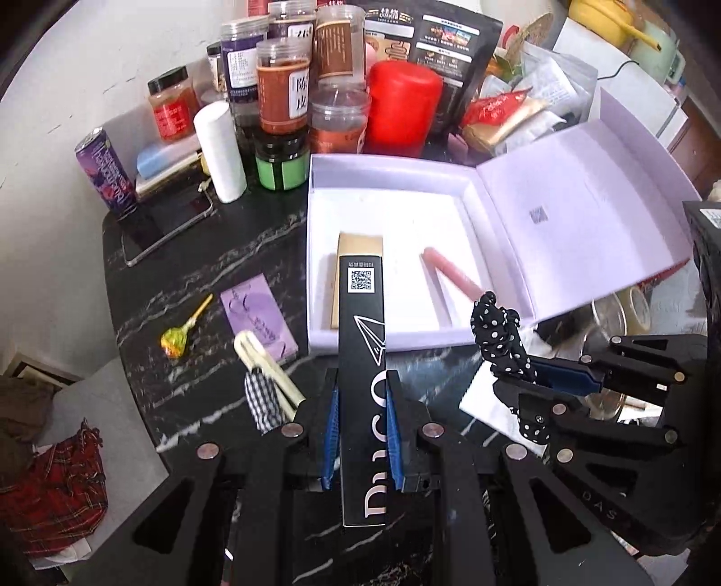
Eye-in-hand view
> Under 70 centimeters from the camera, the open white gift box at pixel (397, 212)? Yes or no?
yes
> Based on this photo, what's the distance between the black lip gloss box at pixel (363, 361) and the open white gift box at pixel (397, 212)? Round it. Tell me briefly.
Around 28 centimeters.
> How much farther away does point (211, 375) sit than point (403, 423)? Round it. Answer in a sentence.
Point (211, 375) is farther by 15 centimeters.
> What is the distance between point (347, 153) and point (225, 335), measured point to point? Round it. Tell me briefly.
Just about 27 centimeters.
